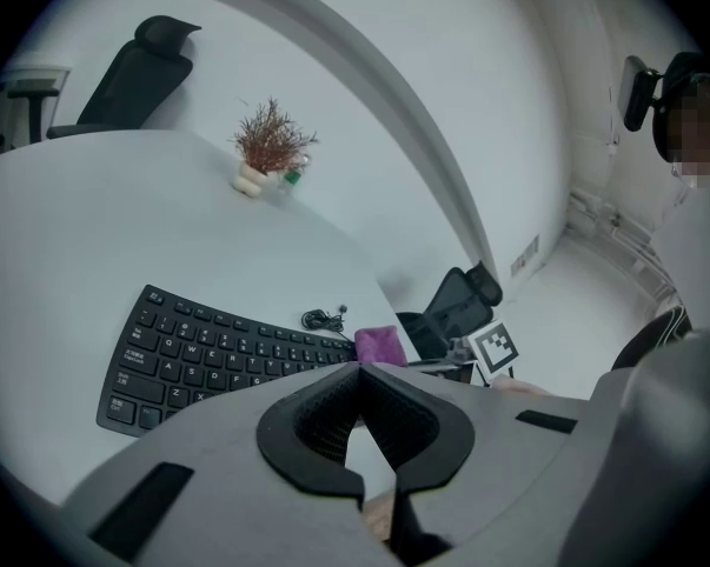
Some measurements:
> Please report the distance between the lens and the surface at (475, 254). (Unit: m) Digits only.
1.518
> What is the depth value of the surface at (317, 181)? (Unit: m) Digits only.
0.791
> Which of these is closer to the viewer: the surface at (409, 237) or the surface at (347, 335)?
surface at (347, 335)
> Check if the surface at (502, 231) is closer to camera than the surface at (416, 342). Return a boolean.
false
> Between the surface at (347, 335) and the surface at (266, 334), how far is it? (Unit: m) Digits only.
0.171
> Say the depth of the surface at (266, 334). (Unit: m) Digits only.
0.180
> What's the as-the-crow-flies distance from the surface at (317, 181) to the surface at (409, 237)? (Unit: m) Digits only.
0.705
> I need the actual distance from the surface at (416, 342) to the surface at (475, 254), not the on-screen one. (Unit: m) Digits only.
1.253
